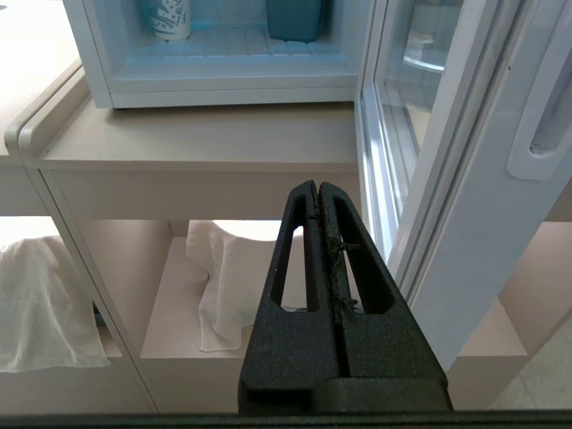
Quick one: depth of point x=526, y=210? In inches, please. ~6.3 inches
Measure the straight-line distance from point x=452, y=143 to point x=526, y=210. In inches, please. ~1.7 inches
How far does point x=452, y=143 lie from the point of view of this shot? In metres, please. ~0.152 metres
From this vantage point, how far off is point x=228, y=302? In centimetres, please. ~77.6 centimetres
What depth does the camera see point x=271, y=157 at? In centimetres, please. ~45.7 centimetres
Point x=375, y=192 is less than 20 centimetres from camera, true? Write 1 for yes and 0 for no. 0
